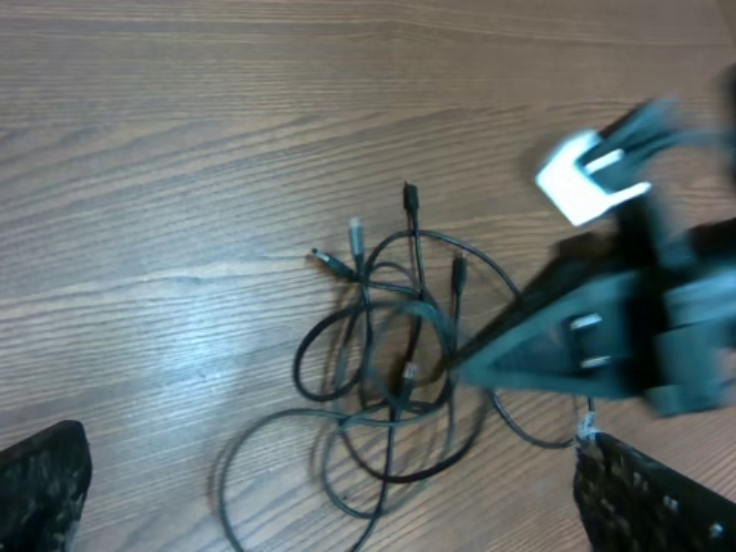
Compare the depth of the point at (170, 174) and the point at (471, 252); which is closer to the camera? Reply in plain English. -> In the depth comparison of the point at (170, 174) and the point at (471, 252), the closer one is the point at (170, 174).
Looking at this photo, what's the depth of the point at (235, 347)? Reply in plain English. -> From where the picture was taken, the point at (235, 347) is about 14.7 inches away.
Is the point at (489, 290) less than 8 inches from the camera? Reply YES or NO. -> NO
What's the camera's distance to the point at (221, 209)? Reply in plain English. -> The z-distance from the camera to the point at (221, 209) is 15.5 inches.
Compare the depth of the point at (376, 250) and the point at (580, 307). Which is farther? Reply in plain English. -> Of the point at (376, 250) and the point at (580, 307), the one farther from the camera is the point at (376, 250).
